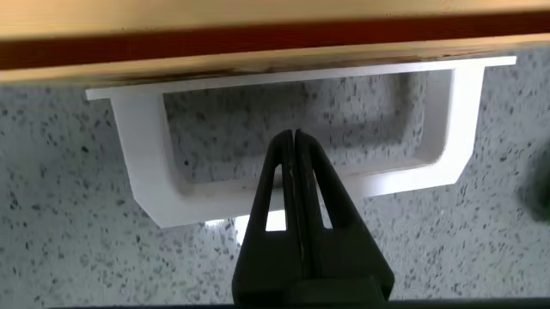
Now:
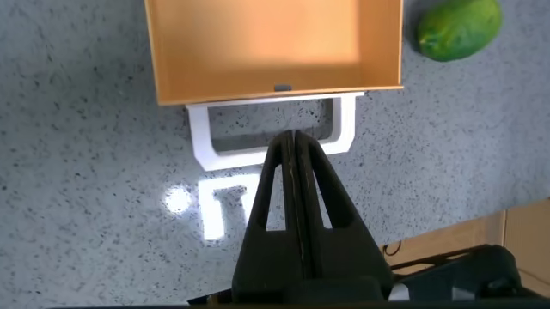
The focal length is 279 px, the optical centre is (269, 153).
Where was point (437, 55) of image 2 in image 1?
out of view
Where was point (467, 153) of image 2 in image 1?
out of view
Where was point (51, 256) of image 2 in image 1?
out of view
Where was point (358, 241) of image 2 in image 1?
on the gripper
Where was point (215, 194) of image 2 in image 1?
out of view
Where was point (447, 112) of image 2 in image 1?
out of view
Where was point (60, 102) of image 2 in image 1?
out of view
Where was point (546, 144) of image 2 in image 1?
out of view
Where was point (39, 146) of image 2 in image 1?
out of view
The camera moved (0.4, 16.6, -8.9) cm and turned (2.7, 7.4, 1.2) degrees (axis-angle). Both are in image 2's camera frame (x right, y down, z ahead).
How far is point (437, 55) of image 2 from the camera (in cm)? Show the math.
In image 1: out of view, so can't triangulate
Depth ≈ 27.4 cm
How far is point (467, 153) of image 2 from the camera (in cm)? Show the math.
In image 1: out of view, so can't triangulate
Depth ≈ 35.2 cm
